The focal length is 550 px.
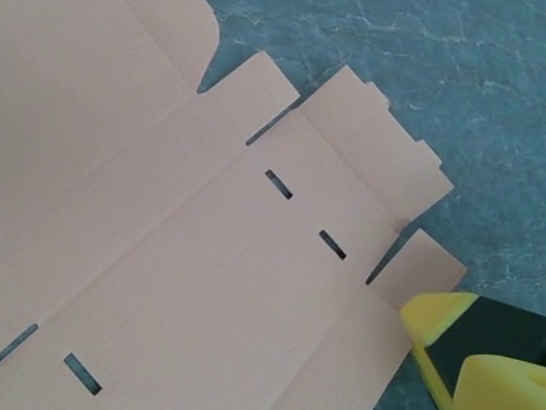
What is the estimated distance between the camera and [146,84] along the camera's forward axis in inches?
11.20

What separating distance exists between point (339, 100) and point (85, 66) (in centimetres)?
14.9

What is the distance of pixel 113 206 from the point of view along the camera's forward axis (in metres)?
0.257

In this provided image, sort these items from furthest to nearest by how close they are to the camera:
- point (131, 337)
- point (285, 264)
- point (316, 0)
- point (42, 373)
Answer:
point (316, 0) → point (285, 264) → point (131, 337) → point (42, 373)

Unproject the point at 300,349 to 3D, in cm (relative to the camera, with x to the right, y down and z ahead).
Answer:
(1.3, 7.3, 28.6)

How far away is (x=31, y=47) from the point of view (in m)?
0.254

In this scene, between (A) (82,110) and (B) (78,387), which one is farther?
(A) (82,110)

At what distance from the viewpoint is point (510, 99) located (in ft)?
1.522

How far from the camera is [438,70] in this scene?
0.425m

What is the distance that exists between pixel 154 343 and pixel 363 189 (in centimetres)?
16.0

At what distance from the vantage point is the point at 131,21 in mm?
290

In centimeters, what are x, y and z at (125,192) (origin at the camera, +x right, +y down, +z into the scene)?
(-7.2, -0.6, 26.2)

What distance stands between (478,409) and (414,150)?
0.250 metres

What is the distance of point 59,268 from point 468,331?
18.5 cm

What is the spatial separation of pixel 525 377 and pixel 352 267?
0.233 m

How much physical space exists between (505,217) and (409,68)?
127 millimetres

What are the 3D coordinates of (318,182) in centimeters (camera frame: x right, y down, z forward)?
(2.6, -1.3, 32.8)

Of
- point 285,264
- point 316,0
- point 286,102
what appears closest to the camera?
point 285,264

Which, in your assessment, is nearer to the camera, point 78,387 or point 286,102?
point 78,387

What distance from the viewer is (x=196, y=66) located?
12.03 inches

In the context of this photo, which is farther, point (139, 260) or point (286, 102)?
point (286, 102)

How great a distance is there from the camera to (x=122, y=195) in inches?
10.28

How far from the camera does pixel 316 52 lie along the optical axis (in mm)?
360
